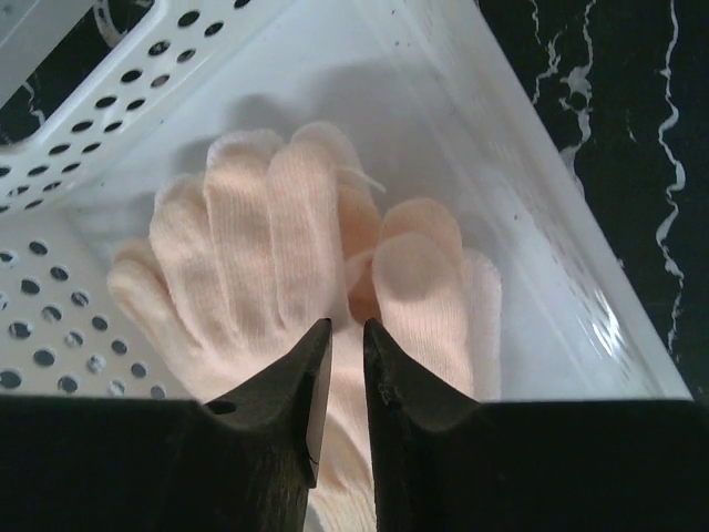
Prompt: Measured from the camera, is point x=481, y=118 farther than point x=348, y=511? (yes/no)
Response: No.

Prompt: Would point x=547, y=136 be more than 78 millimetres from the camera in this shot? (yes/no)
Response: Yes.

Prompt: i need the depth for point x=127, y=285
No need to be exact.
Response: It's roughly 190 millimetres from the lens.

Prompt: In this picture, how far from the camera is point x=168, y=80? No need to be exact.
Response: It's roughly 164 millimetres from the lens.

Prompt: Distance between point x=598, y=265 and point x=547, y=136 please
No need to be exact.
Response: 57 millimetres or so.

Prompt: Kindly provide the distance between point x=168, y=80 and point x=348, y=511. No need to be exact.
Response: The distance is about 199 millimetres.

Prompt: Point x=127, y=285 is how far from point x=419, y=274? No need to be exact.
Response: They're about 128 millimetres apart.

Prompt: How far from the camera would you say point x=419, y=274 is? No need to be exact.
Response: It's about 157 millimetres away.

